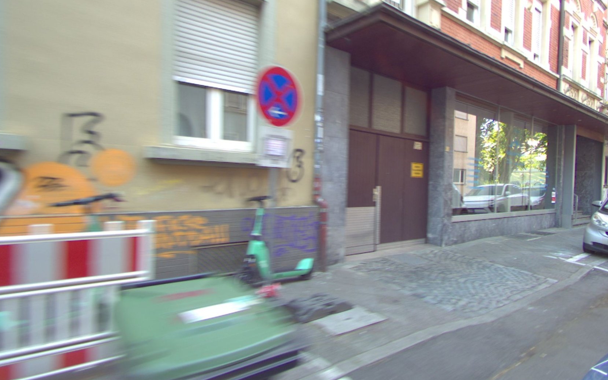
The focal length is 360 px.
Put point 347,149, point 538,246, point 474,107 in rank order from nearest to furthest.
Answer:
point 347,149
point 538,246
point 474,107

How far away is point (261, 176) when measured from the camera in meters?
5.06

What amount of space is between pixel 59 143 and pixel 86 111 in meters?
0.40

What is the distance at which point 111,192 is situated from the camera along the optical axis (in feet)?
11.4

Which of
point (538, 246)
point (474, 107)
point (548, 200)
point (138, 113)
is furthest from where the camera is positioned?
point (548, 200)

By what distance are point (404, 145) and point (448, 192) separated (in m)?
1.45

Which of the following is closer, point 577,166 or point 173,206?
point 173,206

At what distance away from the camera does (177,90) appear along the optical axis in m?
4.93

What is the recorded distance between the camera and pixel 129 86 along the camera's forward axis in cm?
404

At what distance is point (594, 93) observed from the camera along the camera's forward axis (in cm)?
1384

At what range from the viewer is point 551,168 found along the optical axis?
12423 millimetres

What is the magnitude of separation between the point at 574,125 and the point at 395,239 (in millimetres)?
8942

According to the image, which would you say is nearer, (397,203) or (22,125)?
(22,125)

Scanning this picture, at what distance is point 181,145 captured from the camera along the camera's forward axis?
4.29 meters

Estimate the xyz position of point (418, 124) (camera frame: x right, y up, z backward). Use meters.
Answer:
(2.51, 1.38, -7.91)

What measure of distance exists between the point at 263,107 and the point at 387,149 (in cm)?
423

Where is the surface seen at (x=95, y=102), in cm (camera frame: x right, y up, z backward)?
(-217, 88, -383)

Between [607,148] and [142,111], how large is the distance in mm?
16886

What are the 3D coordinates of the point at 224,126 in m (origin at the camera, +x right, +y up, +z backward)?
(-1.16, 0.90, -5.32)

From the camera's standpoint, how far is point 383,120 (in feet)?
23.1

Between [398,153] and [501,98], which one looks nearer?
[398,153]

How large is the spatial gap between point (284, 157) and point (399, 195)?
331 centimetres

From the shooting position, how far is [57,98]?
3627mm
